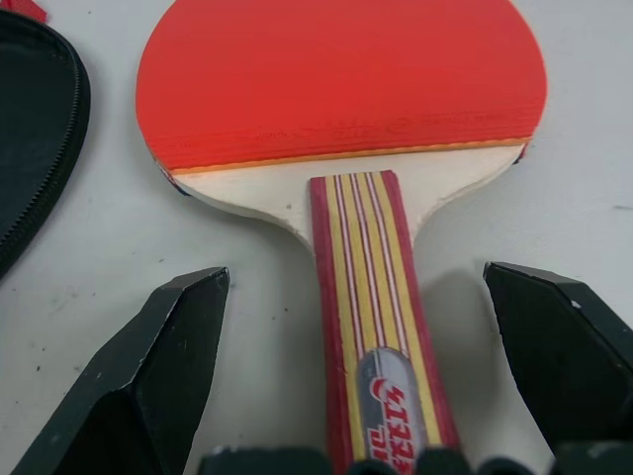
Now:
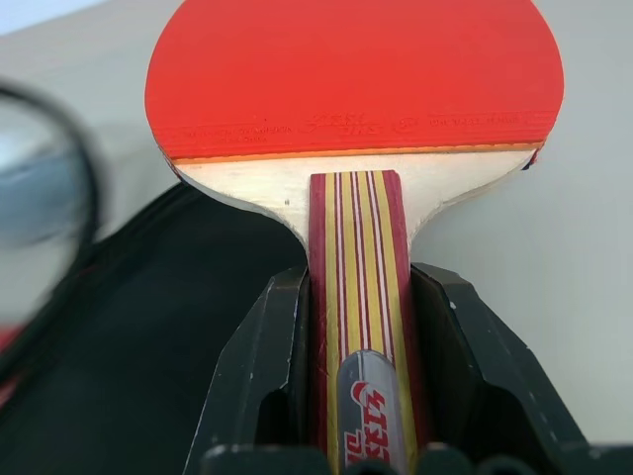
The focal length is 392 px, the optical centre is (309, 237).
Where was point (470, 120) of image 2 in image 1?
moved
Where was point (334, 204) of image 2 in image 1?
moved
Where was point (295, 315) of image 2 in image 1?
on the gripper
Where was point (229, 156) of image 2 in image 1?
moved
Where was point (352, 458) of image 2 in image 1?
on the gripper
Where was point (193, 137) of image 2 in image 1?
moved
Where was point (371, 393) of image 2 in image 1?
moved
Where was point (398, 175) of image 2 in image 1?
moved
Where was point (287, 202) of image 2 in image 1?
moved
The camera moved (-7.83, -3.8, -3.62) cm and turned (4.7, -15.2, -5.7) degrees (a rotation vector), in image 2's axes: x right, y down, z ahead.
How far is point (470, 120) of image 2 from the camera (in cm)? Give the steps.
Match in image 1: it moved, so can't triangulate
Depth by eye ≈ 11.5 cm
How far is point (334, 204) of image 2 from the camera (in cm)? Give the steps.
Match in image 1: it moved, so can't triangulate
Depth by eye ≈ 9.6 cm
